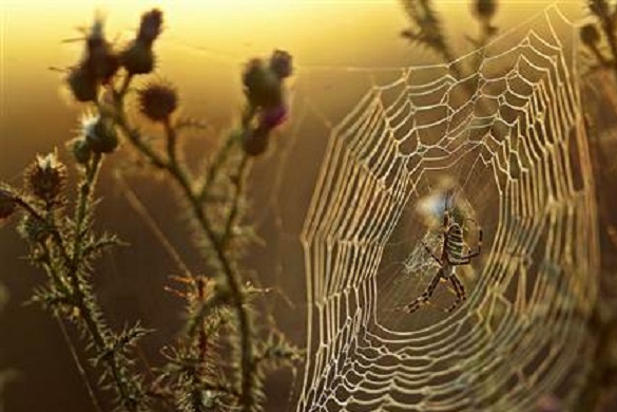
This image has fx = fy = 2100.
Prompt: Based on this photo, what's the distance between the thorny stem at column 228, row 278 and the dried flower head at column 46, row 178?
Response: 5.1 inches

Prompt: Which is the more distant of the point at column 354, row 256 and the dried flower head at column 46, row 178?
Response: the point at column 354, row 256

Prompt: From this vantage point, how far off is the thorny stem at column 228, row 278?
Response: 41.3 inches

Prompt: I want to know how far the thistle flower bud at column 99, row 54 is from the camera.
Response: 43.5 inches

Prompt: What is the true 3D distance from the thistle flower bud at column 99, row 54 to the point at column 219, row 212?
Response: 4.1 inches

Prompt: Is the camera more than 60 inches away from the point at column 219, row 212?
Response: no

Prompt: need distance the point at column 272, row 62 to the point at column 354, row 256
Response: 18.8 inches

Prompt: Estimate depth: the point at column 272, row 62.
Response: 43.4 inches

